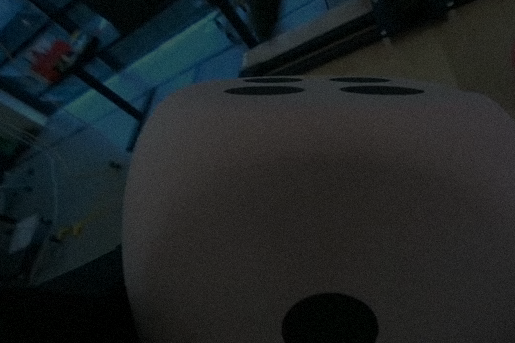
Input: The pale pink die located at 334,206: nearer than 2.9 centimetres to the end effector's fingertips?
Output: No
